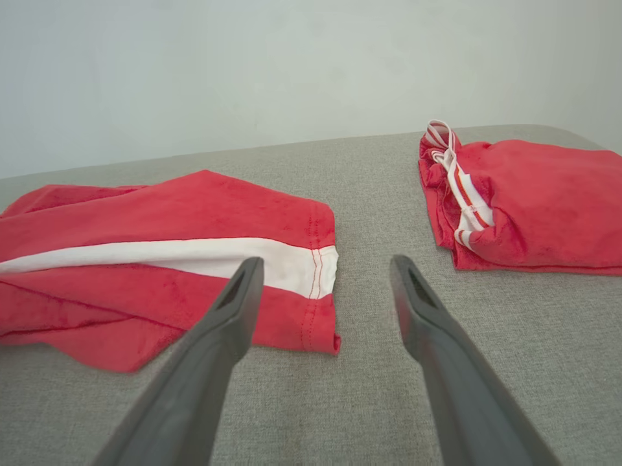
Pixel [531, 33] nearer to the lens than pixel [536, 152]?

no

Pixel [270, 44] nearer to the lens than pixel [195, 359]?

no

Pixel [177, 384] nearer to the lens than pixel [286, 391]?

yes

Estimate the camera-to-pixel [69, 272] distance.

about 0.196 m

